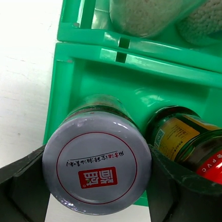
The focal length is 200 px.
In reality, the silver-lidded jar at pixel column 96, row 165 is 59 mm wide.
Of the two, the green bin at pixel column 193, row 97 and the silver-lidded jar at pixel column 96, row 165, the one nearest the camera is the silver-lidded jar.
